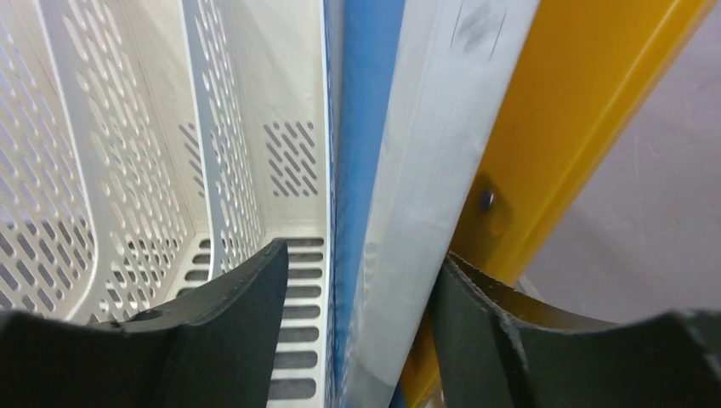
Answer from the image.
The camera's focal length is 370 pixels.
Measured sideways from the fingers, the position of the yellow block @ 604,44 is 2 in right.
